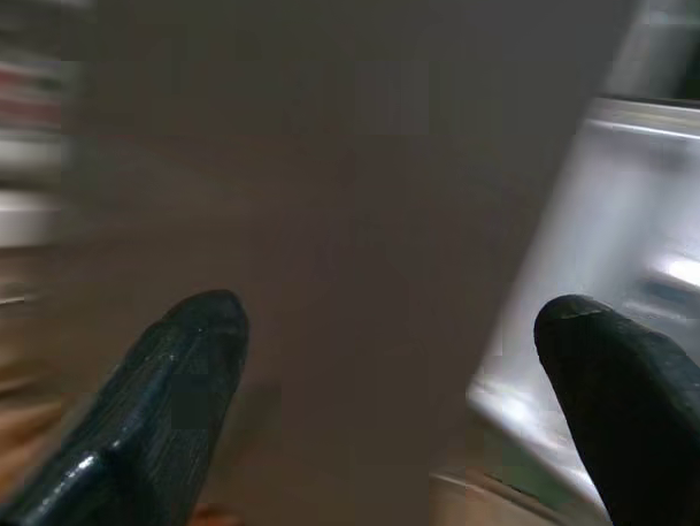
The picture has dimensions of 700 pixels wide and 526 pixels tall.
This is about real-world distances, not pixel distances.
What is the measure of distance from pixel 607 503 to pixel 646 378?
2.5 centimetres

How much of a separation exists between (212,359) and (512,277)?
0.234 m

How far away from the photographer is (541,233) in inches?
10.52

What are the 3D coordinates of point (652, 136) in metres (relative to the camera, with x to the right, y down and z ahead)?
(0.172, -0.072, 0.259)

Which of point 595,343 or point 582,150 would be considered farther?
point 582,150

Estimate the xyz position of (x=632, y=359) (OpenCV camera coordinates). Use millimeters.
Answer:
(43, 15, 70)

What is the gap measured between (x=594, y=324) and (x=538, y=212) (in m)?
0.201

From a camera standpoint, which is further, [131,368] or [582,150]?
[582,150]

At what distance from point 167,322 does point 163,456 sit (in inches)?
0.91

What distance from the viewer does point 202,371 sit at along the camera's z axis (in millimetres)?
74

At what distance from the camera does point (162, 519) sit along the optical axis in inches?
2.52

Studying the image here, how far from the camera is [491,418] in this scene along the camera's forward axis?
305 mm

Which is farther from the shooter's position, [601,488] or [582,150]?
[582,150]

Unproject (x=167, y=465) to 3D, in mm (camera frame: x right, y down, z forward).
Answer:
(-25, 28, 64)

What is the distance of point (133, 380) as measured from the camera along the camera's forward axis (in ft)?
0.209

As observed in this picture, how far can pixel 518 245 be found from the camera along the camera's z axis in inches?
10.74

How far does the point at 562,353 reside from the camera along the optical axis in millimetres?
89

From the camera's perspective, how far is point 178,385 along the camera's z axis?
0.067m

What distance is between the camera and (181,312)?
8.2 cm
